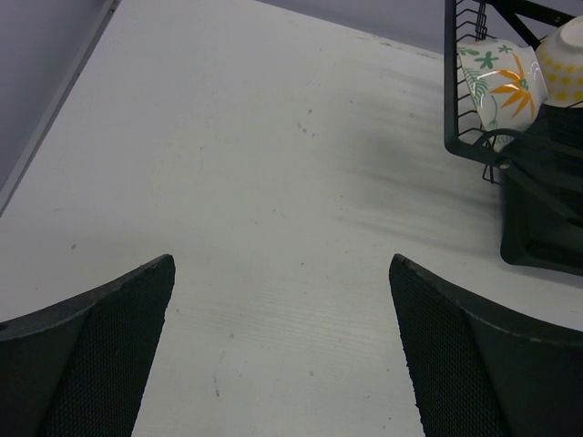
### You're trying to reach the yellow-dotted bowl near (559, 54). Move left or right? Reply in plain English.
To bring the tool in line with the yellow-dotted bowl near (559, 54), nudge it right.

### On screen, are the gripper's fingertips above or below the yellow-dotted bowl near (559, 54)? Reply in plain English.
The gripper's fingertips appear below the yellow-dotted bowl near (559, 54) in the photo.

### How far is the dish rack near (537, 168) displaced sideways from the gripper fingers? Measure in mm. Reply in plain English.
Compared with the fingertips, the dish rack near (537, 168) sits off to the side by 227 mm to the right.

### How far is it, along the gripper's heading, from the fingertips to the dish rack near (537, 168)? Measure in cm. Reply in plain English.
The forward offset of the dish rack near (537, 168) from the gripper's fingertips along the gripper's pointing direction is 16.6 cm.

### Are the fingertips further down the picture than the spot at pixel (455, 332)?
No.

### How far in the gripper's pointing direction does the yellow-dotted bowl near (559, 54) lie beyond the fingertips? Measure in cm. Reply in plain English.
Moving straight along its axis, the tool tip reaches the level of the yellow-dotted bowl near (559, 54) after 32.0 cm.

